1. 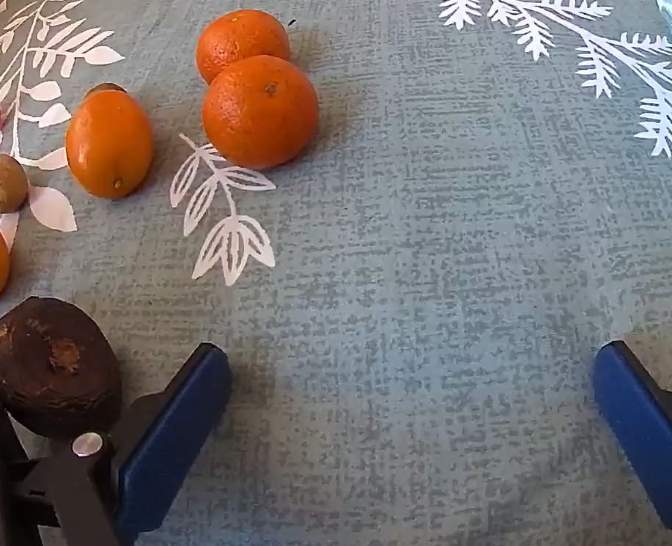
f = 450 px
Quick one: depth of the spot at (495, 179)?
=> About 13.6 cm.
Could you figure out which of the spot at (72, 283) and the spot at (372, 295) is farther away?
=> The spot at (72, 283).
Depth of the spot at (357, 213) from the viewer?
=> About 13.9 cm.
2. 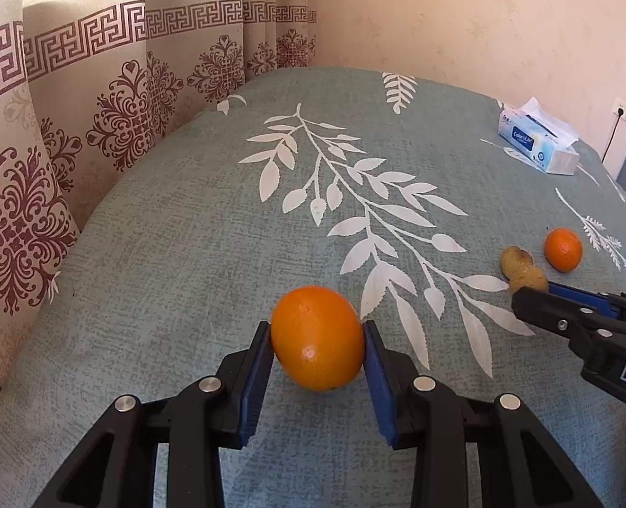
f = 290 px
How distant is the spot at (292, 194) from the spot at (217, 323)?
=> About 12.6 cm.
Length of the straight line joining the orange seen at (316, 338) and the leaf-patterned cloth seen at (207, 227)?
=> About 13.2 cm.
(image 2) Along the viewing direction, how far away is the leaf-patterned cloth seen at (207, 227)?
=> About 19.7 cm.
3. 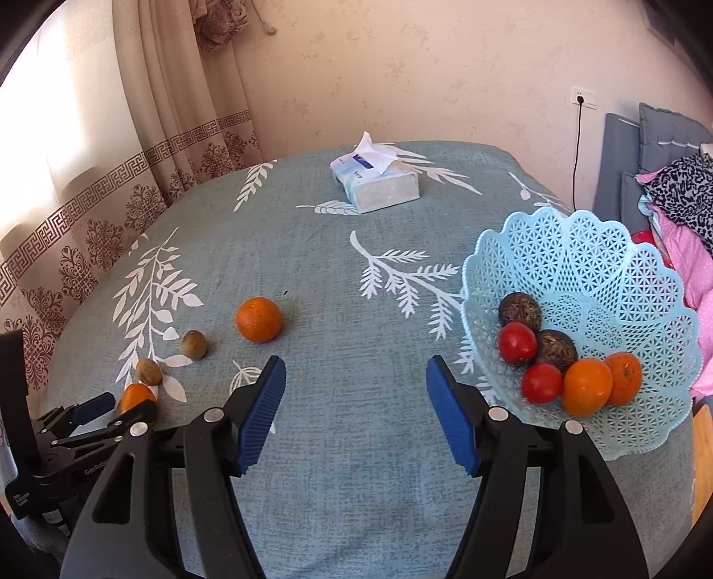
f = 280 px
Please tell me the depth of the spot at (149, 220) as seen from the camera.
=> About 52.8 cm.
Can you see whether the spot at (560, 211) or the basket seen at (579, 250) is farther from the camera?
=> The spot at (560, 211).
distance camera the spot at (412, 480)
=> About 13.1 cm.
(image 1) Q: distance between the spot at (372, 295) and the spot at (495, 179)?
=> About 5.6 cm.
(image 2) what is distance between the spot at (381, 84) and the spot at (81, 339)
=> About 53.2 cm.
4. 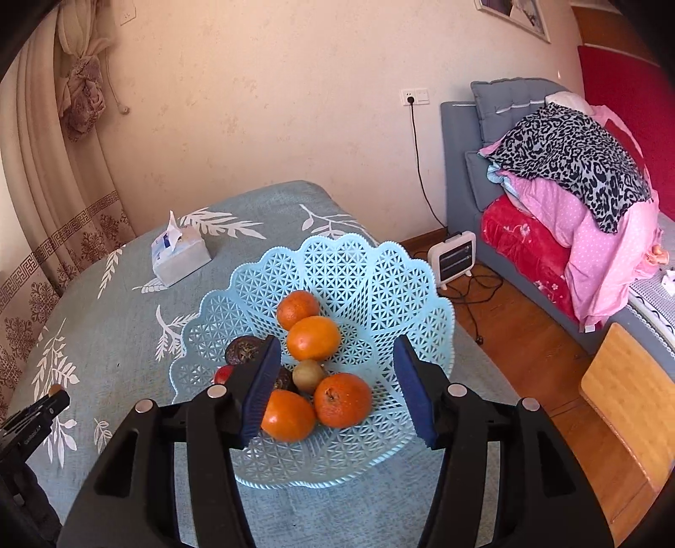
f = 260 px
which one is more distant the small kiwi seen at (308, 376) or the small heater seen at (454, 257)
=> The small heater.
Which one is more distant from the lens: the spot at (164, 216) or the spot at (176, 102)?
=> The spot at (164, 216).
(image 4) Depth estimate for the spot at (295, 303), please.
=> About 21.9 cm.
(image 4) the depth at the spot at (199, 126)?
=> About 87.2 cm.
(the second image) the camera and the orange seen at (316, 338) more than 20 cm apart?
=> No.
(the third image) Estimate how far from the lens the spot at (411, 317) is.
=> About 21.9 cm.
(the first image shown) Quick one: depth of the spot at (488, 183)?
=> About 13.5 cm.
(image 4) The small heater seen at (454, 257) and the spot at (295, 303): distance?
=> About 117.1 cm.
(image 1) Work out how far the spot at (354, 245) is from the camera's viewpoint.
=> About 13.3 cm.
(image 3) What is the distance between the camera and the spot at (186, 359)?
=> About 22.3 cm.
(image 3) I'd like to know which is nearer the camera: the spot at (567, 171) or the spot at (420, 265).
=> The spot at (420, 265).
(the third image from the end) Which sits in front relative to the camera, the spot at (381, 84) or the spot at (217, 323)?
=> The spot at (217, 323).
